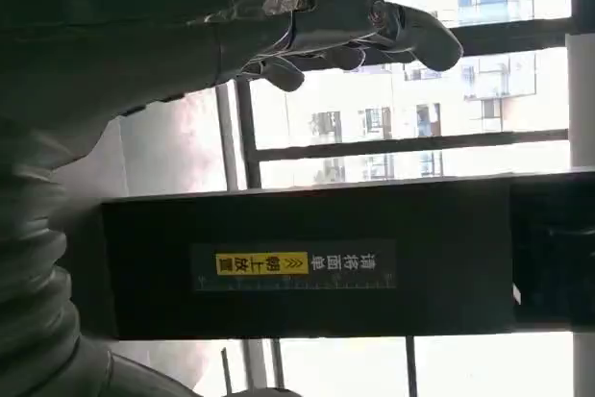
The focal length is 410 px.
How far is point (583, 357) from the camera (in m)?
1.88
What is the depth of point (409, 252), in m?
0.37
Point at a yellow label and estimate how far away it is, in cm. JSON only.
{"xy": [235, 264], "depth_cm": 39.7}
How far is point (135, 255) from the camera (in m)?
0.41
